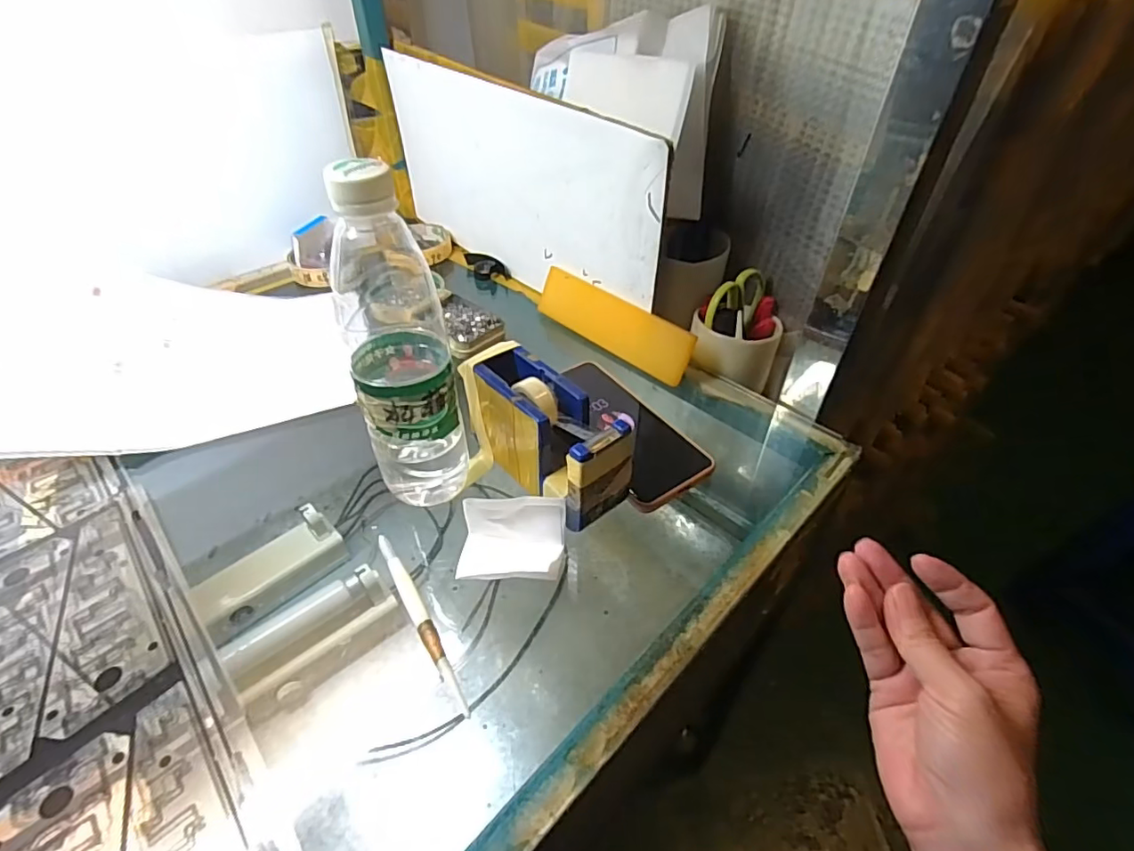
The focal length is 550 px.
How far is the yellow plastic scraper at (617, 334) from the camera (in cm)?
54.0
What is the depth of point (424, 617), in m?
0.327
